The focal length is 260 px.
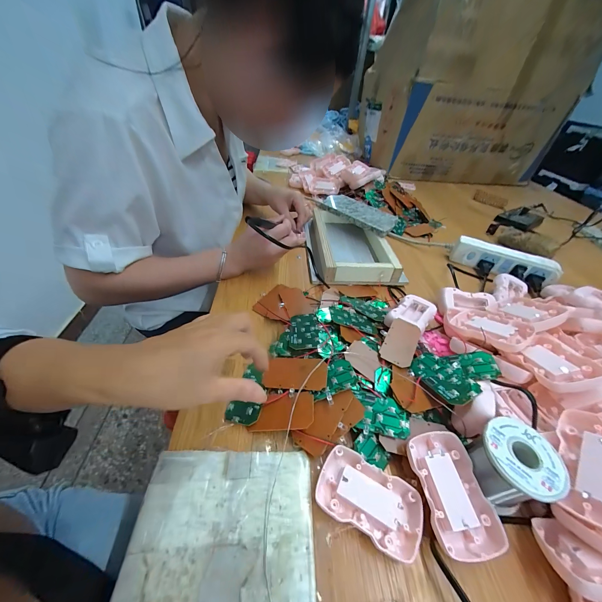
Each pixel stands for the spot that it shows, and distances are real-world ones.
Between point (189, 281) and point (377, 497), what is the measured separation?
38.1 cm

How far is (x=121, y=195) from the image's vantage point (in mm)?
330

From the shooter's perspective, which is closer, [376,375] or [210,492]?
[210,492]

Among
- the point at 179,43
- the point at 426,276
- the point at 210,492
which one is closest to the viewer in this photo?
the point at 210,492

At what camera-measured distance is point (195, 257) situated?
0.431 meters

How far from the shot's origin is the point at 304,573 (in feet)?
0.640

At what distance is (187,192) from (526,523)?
1.861 feet

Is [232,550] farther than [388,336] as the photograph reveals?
No

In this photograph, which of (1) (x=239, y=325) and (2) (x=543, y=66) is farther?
(2) (x=543, y=66)

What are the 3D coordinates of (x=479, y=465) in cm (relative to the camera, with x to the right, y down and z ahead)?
(17.0, 15.7, 24.6)

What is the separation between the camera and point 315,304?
41.4cm

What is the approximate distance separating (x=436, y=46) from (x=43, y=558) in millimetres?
1309

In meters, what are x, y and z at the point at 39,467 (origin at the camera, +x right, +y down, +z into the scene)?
(-0.211, 0.134, 0.208)

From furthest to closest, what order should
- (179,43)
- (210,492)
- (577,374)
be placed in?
(179,43), (577,374), (210,492)

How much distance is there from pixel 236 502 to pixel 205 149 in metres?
0.459

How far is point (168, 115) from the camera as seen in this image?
359 millimetres

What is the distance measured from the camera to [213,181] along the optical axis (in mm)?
454

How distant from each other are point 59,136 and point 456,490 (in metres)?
0.590

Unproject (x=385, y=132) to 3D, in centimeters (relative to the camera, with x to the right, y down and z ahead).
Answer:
(33.3, -66.5, 101.4)

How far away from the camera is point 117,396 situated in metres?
0.184

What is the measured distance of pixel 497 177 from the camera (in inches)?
41.61

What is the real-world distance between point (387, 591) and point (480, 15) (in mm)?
1277

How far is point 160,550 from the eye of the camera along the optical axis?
19.6 cm
